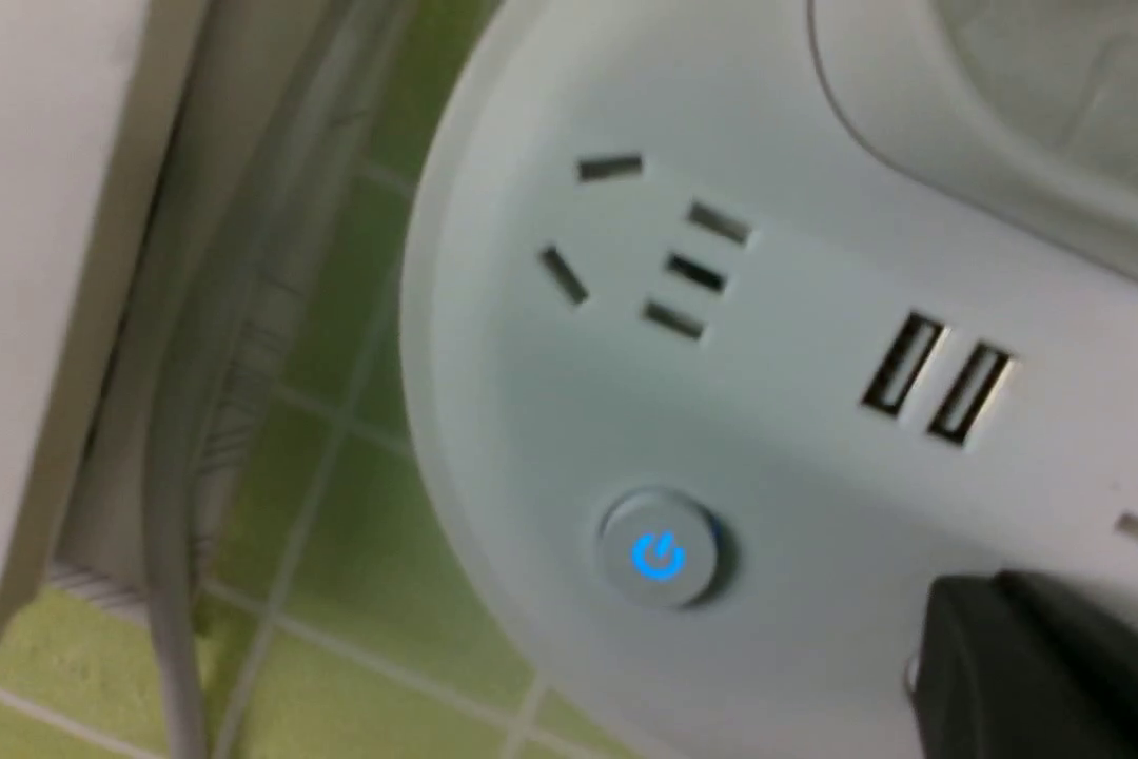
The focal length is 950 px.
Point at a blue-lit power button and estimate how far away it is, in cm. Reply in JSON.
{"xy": [659, 544], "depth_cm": 12.0}
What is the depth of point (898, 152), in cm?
10.6
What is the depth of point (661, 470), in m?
0.120
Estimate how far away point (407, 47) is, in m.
0.138
